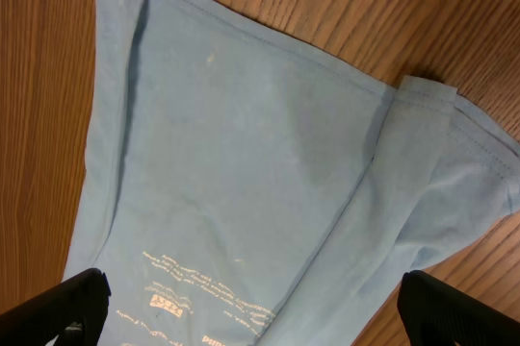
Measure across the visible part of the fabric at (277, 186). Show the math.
True size ≈ 35.8 cm
Edge pixels: (86, 164), (509, 214)
Apparent size = √((509 − 86)² + (214 − 164)²) = 426 px
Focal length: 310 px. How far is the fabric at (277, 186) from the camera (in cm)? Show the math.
Distance = focal length × true size ÷ apparent size = 310 × 35.8 ÷ 426 = 26.1 cm
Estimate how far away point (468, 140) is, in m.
0.20
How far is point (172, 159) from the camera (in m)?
0.28
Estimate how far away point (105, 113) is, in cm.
27.6
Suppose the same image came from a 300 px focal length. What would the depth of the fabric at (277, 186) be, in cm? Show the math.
Distance = focal length × true size ÷ apparent size = 300 × 35.8 ÷ 426 = 25.2 cm
